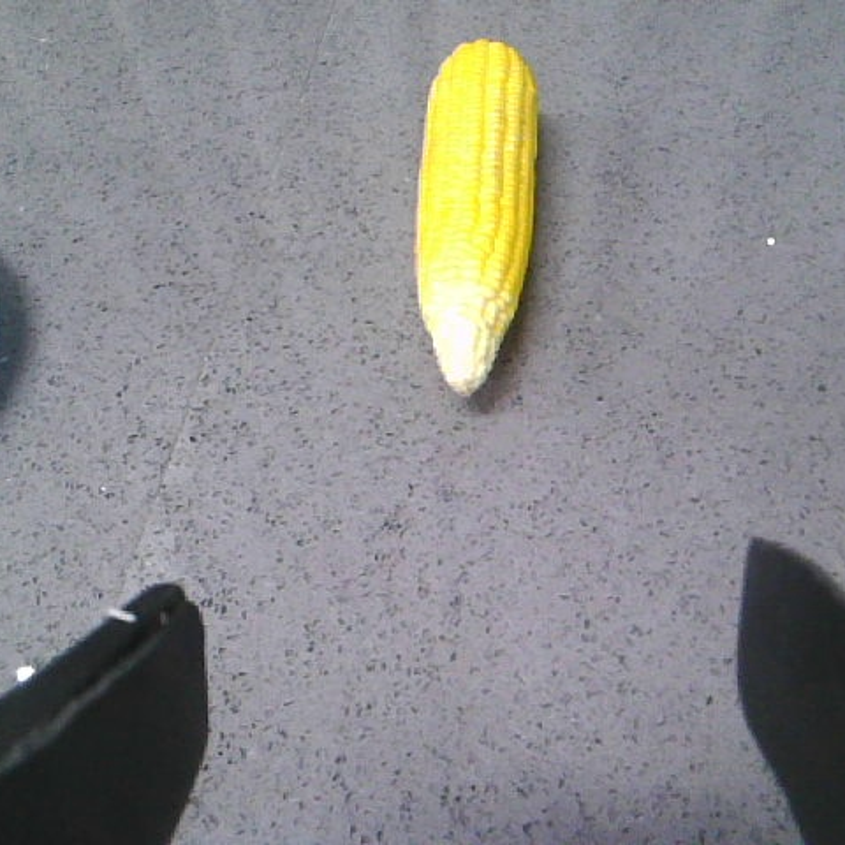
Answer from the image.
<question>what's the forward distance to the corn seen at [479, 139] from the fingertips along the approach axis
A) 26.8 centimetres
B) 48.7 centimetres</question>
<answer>A</answer>
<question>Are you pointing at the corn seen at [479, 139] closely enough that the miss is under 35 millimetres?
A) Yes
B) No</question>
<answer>B</answer>
